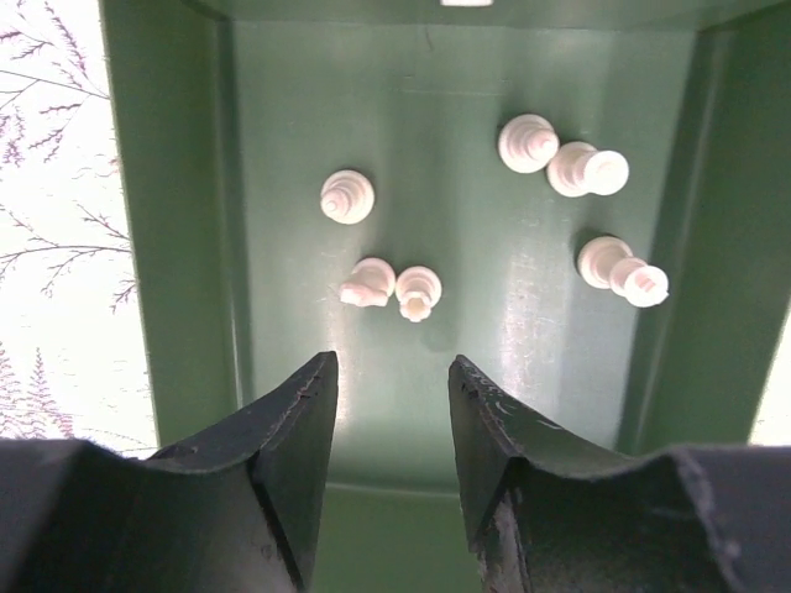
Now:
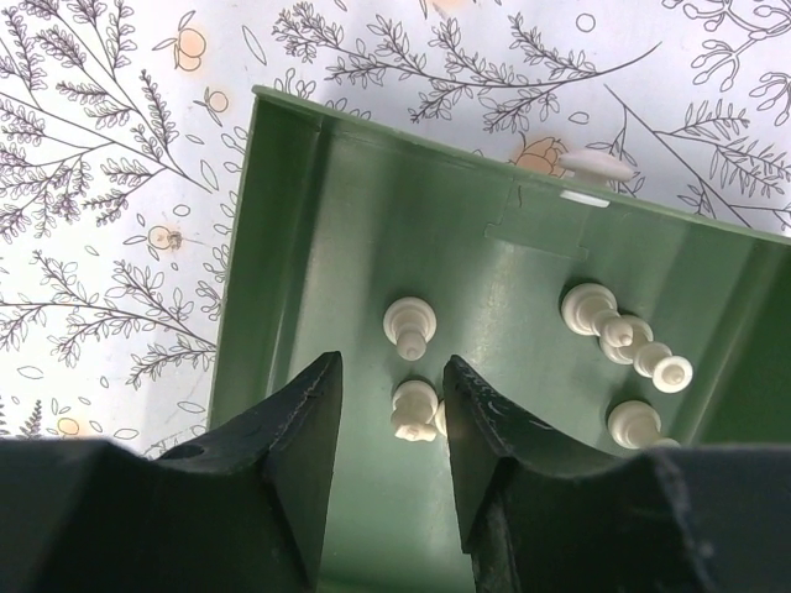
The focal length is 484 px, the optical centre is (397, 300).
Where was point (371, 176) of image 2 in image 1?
[278, 54]
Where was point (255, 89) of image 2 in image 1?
out of view
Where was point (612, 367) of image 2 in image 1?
[569, 205]
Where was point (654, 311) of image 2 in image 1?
[600, 134]
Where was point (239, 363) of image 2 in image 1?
[170, 247]
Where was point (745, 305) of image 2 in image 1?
[701, 105]
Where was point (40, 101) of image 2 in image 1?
out of view
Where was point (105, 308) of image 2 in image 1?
[70, 244]
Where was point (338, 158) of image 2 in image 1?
[242, 44]
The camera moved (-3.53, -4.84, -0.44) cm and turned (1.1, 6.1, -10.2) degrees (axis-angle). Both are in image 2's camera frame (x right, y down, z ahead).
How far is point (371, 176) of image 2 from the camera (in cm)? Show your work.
Match in image 1: (278, 54)
Lens distortion: small
With the camera's turn undone = (278, 54) rotated by (-1.1, -6.1, 10.2) degrees = (270, 37)
Disparity in y = 37 - 176 = -139 px
Pixels from centre = 37 - 300 = -263 px
Depth = (focal length × move down - pixels from centre × move ahead) / disparity = (484 × (-4.84) - (-263) × (-0.44)) / (-139) = (-2342.56 - 115.72) / (-139) = -2458.28 / (-139) = 17.7 cm
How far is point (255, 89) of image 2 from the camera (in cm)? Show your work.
Match in image 1: out of view, so can't triangulate
Depth by eye ≈ 10.8 cm
